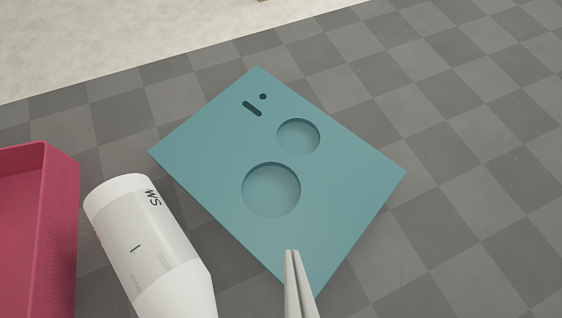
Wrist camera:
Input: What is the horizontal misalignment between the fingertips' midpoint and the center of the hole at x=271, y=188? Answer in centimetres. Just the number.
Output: 6
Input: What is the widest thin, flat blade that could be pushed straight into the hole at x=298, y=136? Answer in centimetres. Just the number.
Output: 4
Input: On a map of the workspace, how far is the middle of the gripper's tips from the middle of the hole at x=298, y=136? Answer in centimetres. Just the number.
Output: 10
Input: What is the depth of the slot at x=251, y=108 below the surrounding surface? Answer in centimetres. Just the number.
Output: 1
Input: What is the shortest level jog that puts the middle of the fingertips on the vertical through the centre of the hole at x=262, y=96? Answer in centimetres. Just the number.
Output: 14
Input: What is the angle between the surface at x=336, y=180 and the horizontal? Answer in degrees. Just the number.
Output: 0
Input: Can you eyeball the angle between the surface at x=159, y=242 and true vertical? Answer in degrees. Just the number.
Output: 61
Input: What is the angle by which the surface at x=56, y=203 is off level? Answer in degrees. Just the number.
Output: 90
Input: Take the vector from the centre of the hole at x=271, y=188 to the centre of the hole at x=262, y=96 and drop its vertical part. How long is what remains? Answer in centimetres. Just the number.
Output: 9
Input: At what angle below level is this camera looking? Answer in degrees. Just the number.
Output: 64
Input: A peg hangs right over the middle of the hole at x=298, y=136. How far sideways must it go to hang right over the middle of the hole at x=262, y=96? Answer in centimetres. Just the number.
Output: 5
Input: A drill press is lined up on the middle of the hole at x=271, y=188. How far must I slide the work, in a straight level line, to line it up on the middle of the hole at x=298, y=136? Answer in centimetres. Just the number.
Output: 5
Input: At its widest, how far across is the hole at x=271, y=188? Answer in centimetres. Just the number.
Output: 5
